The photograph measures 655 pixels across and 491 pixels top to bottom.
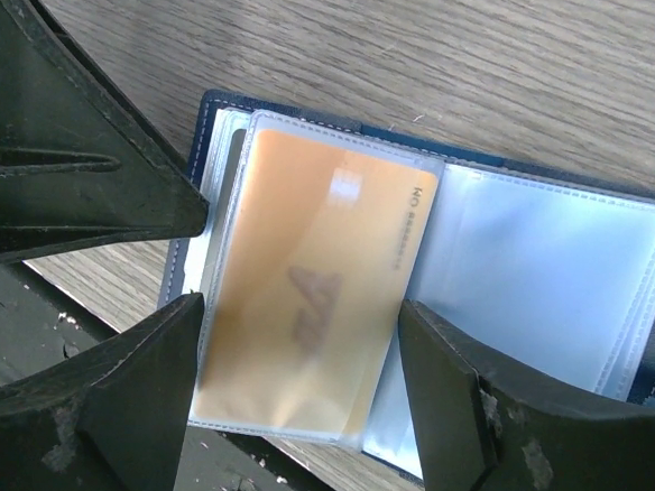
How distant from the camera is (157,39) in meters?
0.18

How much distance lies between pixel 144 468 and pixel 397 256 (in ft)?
0.28

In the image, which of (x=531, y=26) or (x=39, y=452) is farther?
(x=531, y=26)

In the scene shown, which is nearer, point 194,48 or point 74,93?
point 74,93

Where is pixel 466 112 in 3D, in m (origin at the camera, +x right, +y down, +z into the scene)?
(0.041, -0.040, 0.148)

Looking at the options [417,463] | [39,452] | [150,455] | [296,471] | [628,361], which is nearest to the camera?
[39,452]

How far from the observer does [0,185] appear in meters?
0.12

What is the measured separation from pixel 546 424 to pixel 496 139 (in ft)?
0.34

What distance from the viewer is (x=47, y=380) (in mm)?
82

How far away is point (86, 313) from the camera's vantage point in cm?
20.1

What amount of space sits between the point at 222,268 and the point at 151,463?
0.06 metres

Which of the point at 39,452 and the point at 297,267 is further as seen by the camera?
the point at 297,267

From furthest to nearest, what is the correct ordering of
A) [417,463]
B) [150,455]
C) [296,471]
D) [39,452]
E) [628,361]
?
1. [296,471]
2. [417,463]
3. [628,361]
4. [150,455]
5. [39,452]

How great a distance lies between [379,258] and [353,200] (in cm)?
1.9

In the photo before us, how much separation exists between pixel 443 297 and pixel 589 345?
0.04 metres

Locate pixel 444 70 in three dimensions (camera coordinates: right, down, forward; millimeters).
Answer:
(35, -53, 150)

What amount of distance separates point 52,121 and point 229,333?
0.07 m

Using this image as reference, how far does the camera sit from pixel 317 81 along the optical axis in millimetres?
162

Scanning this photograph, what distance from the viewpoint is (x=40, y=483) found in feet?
0.20

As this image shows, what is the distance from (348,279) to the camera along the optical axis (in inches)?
5.61

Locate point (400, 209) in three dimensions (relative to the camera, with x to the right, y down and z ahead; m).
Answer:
(0.021, -0.010, 0.141)

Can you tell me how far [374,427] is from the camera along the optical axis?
0.498 ft

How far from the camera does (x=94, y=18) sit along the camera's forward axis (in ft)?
0.62
